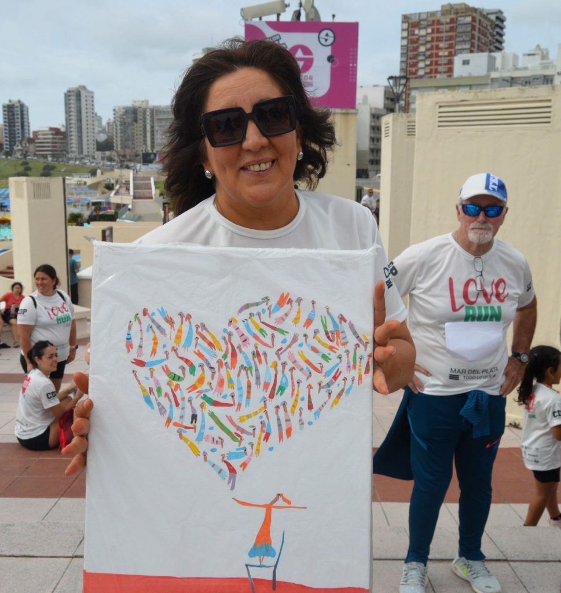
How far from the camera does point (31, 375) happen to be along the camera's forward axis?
18.6 feet

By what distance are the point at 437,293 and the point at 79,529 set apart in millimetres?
2233

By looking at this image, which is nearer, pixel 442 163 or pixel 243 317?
pixel 243 317

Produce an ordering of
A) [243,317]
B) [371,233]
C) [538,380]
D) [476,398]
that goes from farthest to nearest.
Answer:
[538,380]
[476,398]
[371,233]
[243,317]

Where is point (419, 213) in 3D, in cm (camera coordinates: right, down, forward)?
(140, -83, 652)

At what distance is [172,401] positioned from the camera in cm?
152

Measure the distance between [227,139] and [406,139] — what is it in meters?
12.1

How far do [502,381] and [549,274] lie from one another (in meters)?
3.50

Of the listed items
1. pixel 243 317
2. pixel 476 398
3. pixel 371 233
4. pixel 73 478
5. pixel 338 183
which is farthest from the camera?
pixel 338 183

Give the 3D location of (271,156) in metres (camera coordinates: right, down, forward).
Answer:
(-0.02, -0.36, 1.65)

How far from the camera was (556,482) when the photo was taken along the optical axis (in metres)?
3.90

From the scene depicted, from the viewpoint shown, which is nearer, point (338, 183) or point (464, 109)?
point (464, 109)

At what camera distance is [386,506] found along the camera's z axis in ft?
13.7

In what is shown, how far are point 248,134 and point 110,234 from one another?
19578 mm

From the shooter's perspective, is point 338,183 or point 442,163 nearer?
point 442,163

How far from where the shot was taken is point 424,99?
6355 millimetres

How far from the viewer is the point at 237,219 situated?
1.76m

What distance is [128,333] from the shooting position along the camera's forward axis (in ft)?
4.96

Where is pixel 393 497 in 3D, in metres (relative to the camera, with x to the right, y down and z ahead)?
(0.78, 1.40, 4.47)

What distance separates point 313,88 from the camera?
229 centimetres

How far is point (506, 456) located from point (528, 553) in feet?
7.41

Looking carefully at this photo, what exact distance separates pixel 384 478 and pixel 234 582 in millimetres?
3500

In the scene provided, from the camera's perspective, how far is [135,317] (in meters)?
1.51
